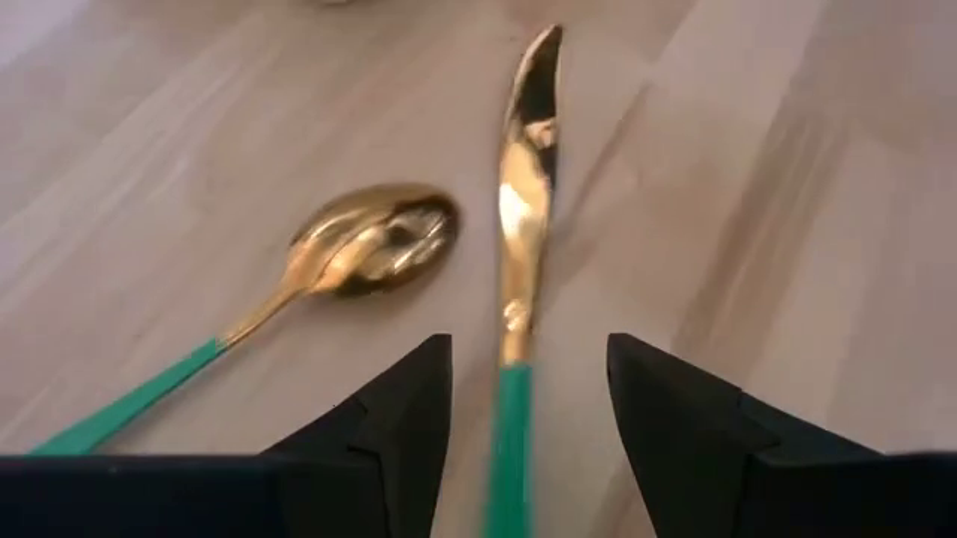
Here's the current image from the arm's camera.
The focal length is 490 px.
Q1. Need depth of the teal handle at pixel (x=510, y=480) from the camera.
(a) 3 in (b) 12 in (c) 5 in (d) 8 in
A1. c

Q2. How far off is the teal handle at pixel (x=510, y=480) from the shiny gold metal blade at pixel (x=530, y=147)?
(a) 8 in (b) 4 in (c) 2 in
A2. b

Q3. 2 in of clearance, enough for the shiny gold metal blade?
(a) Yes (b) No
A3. a

